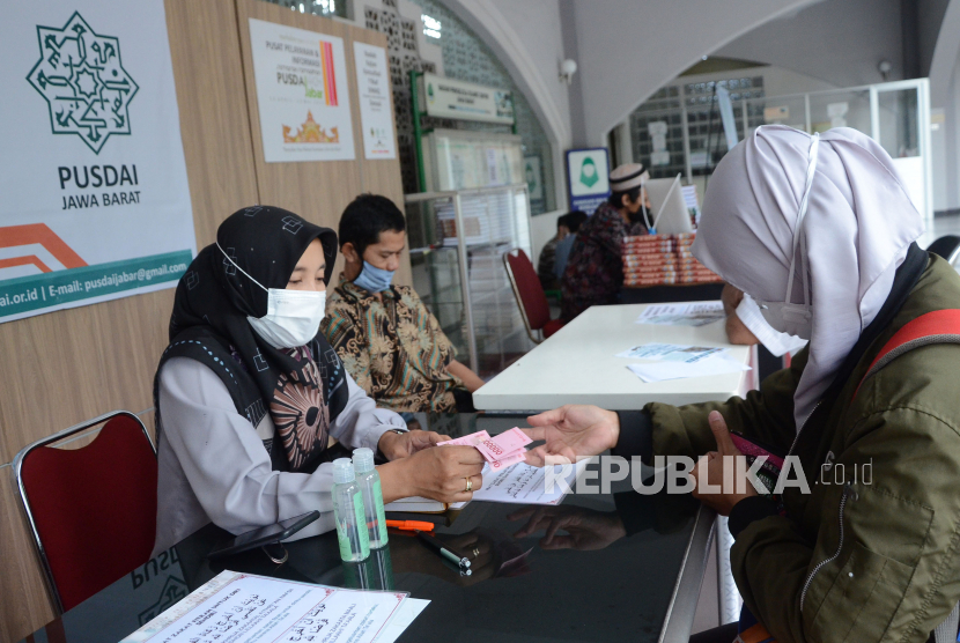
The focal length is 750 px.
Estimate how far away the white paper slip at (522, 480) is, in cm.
140.7
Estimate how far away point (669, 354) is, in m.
2.305
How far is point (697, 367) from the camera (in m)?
2.076
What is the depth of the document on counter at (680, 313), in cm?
293.2
